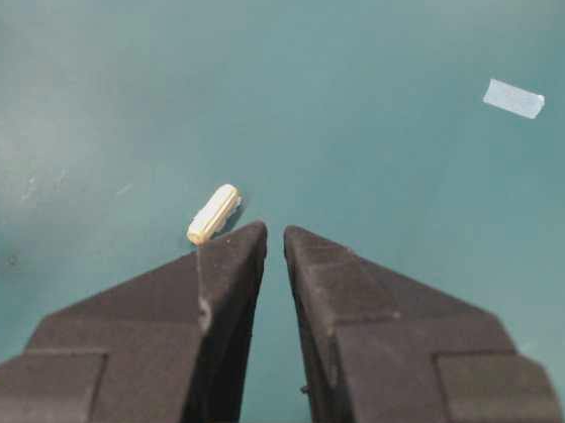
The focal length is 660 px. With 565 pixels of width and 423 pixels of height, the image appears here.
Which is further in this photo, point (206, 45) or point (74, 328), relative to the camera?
point (206, 45)

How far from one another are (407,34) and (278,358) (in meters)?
0.182

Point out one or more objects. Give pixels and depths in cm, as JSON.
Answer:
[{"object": "rod", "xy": [215, 213], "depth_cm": 22.9}]

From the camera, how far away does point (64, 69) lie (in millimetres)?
264

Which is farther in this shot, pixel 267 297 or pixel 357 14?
pixel 357 14

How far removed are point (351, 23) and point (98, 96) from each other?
12.7 cm

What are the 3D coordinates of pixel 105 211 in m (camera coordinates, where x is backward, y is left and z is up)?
(-0.228, 0.061, 0.000)

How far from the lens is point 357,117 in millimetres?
278

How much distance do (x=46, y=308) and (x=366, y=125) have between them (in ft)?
0.478

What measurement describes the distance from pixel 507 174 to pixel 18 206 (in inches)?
7.52

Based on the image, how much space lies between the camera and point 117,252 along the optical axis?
220 millimetres

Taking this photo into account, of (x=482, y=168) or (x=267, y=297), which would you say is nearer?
(x=267, y=297)

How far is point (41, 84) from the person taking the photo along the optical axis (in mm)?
257

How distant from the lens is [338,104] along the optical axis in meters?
0.280

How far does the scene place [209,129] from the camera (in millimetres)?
259

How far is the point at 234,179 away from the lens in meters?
0.247

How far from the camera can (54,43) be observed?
0.271 meters

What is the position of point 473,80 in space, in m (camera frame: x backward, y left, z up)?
(-0.306, -0.089, 0.061)
